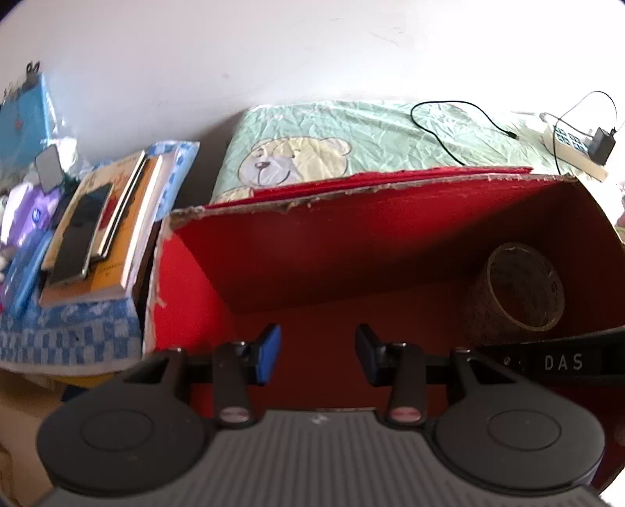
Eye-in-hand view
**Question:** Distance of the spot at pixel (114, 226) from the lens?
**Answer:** It's roughly 0.311m from the lens.

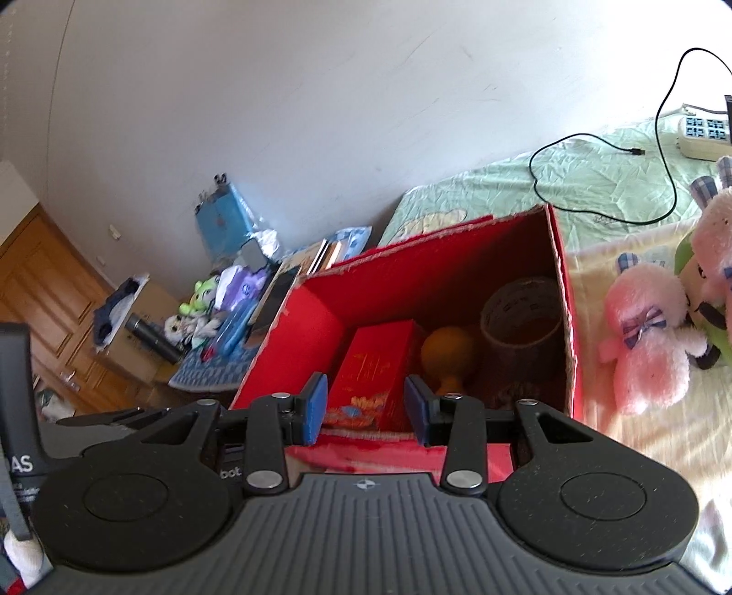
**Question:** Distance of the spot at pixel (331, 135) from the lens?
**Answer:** It's roughly 0.706m from the lens.

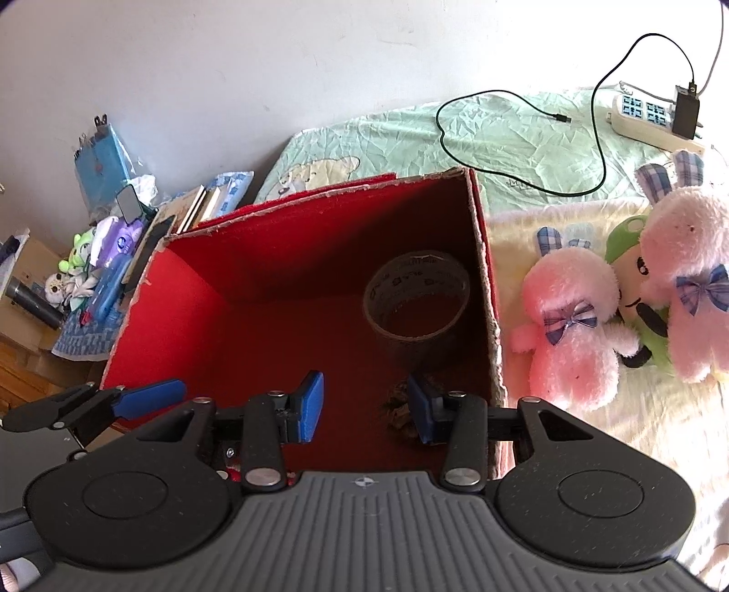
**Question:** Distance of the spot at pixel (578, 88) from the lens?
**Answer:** It's roughly 0.441m from the lens.

